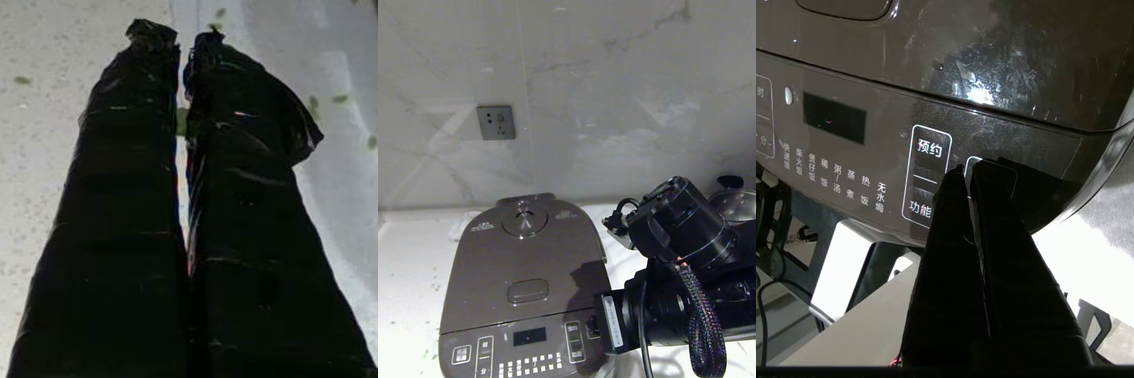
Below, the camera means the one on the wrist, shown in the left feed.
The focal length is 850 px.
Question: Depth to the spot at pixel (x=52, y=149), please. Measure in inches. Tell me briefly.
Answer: Maybe 13.9 in.

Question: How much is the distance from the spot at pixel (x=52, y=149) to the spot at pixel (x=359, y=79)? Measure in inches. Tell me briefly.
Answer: Around 5.8 in.

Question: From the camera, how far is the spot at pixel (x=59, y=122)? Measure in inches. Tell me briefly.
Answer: About 14.2 in.

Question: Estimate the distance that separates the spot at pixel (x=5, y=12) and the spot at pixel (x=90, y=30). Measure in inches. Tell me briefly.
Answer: 1.7 in

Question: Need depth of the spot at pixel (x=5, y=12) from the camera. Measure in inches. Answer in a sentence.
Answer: The spot at pixel (x=5, y=12) sits about 15.7 in away.

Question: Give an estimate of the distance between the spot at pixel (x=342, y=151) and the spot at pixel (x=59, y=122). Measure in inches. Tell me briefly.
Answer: Estimated: 4.8 in.

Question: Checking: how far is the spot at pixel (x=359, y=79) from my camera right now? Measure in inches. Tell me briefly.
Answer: Looks like 15.8 in.

